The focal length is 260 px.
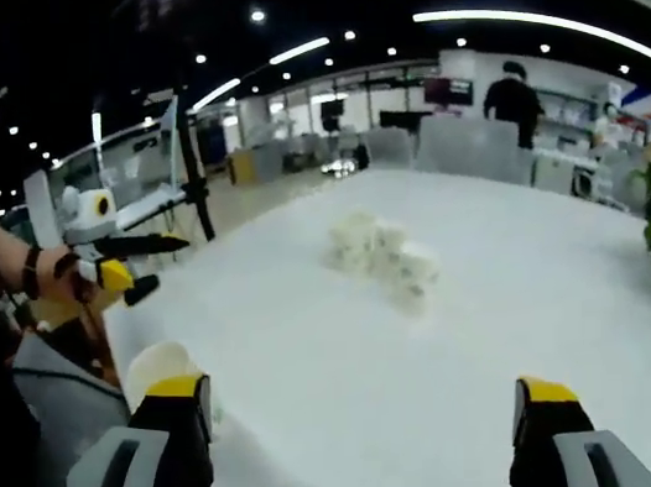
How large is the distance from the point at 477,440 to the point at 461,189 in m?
0.805

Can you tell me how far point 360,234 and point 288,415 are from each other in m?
0.259

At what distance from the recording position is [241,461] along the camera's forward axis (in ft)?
0.551

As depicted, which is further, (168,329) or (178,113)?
(178,113)

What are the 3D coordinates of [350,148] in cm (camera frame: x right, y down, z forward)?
(46.0, -187.1, 494.4)

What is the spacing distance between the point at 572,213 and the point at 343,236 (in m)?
0.740

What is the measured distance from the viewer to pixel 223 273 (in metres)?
0.494

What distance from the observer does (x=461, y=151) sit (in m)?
0.947

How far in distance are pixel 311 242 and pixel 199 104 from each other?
606.5 cm

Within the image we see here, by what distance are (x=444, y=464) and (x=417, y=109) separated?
18.191 ft

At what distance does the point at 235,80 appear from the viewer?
466.4 cm

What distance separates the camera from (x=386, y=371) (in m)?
0.245

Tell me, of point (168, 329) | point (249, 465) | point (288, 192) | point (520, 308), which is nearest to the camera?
point (249, 465)

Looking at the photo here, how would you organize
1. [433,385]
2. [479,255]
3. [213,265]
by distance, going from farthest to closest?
[213,265] > [479,255] > [433,385]

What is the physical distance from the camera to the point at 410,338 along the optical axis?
28.0cm

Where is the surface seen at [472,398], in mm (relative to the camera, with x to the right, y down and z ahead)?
(136, 147, 189)

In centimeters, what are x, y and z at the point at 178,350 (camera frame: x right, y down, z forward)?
(-12.8, 8.6, 18.6)

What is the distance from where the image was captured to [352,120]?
5.100m

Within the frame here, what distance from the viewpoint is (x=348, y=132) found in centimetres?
483.5

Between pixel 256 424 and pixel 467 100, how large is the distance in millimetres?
3254

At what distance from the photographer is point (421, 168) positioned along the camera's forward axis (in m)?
1.083

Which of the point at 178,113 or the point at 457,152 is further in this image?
the point at 457,152

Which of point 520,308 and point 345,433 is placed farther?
point 520,308
